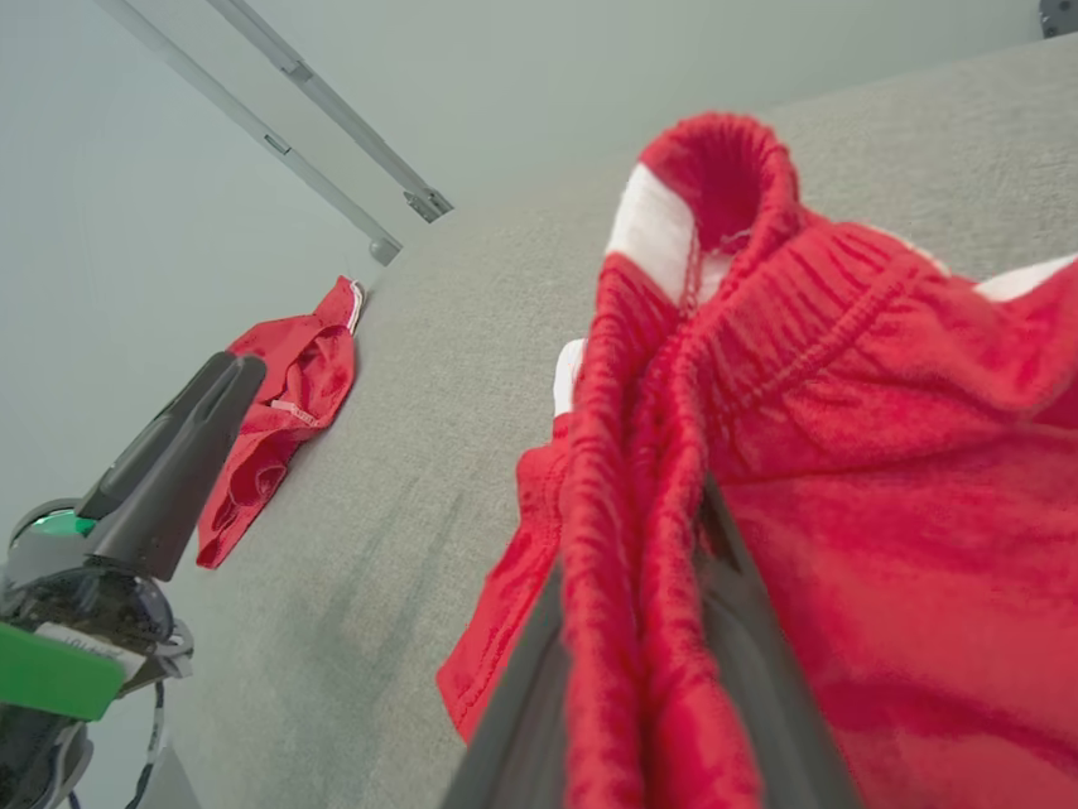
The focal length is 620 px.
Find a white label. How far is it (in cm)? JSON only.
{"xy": [53, 631], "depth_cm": 19.3}
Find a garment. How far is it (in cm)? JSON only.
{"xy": [301, 343], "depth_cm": 50.7}
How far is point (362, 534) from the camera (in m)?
0.34
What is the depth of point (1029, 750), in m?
0.11
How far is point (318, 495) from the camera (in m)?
0.40
